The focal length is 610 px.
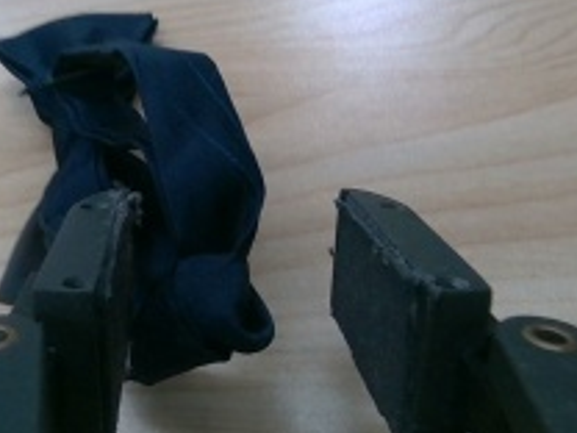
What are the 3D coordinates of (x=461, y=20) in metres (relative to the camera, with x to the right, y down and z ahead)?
(0.049, -0.057, 0.185)

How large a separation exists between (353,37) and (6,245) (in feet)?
0.384

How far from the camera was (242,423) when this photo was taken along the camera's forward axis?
0.124 m

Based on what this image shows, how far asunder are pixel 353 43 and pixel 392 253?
116mm

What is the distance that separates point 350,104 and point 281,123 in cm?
2.0

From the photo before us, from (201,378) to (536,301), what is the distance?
0.237 ft

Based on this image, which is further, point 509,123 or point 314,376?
point 509,123

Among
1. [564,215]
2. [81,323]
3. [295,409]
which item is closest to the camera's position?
[81,323]

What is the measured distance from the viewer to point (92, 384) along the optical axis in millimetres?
72

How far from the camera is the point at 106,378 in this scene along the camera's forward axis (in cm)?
7.2

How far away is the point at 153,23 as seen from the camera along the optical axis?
19.3cm

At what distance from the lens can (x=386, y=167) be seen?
0.158 m

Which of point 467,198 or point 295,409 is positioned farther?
point 467,198

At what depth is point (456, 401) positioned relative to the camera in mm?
80

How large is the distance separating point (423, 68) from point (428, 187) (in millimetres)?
41

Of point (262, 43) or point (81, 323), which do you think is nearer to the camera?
point (81, 323)

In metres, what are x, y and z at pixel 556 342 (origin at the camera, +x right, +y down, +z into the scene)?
(0.030, 0.014, 0.074)

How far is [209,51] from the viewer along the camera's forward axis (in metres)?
0.187

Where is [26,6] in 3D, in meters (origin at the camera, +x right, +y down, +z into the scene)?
(-0.097, -0.078, 0.210)

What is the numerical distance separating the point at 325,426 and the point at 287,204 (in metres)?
0.055

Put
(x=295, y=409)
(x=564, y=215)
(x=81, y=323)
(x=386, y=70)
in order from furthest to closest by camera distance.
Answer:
(x=386, y=70)
(x=564, y=215)
(x=295, y=409)
(x=81, y=323)

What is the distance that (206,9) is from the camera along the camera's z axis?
0.199 meters

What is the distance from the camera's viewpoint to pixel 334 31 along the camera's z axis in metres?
0.188
